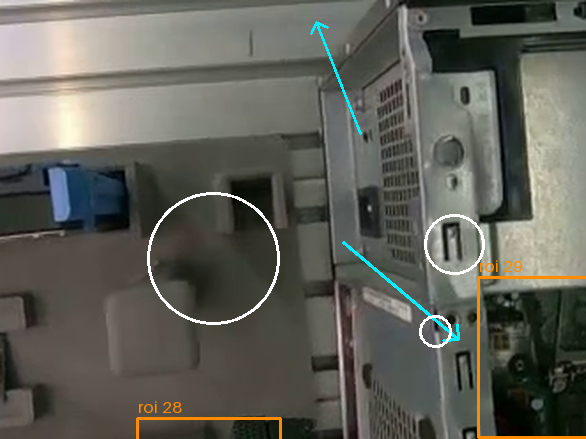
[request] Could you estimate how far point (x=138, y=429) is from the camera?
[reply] 36.5cm
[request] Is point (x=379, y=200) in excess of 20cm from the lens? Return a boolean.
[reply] true
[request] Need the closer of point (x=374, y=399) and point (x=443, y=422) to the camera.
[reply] point (x=443, y=422)
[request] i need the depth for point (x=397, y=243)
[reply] 30.2cm
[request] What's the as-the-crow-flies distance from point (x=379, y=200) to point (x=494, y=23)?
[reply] 12.2cm
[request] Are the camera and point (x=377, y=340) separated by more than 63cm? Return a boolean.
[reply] false
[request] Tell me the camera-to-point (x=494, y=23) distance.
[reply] 21.8cm
